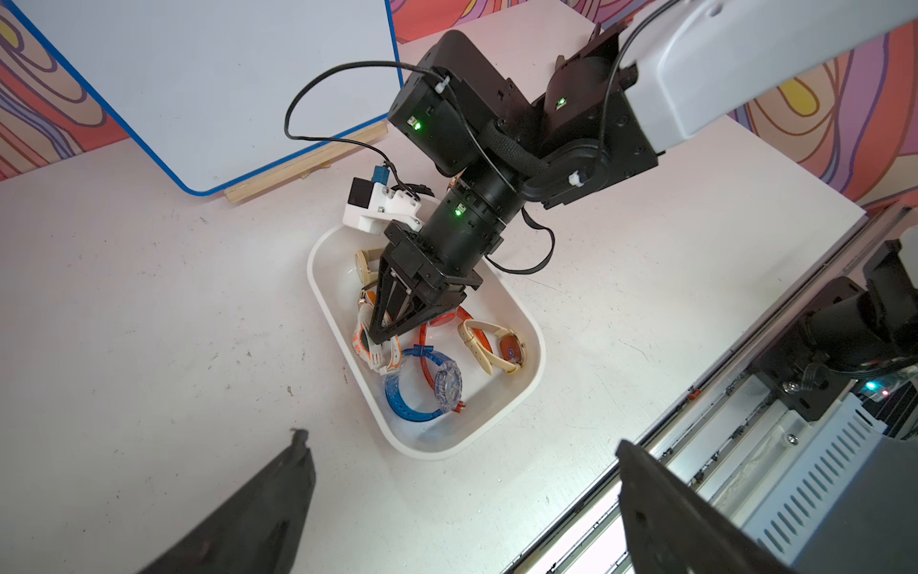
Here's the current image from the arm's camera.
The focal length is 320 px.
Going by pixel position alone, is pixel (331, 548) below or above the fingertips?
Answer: below
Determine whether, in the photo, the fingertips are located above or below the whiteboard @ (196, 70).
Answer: below
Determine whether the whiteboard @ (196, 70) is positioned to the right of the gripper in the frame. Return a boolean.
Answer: false
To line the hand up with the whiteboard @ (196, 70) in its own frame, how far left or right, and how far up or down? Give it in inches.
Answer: left 10.2 inches / up 4.7 inches
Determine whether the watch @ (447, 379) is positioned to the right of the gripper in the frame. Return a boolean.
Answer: false
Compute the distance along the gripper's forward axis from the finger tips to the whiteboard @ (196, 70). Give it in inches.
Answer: 12.0 inches
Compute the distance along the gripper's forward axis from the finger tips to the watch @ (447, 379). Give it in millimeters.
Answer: 169 millimeters
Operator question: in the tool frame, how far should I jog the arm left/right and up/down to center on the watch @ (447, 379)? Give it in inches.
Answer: left 0.5 inches / down 4.9 inches
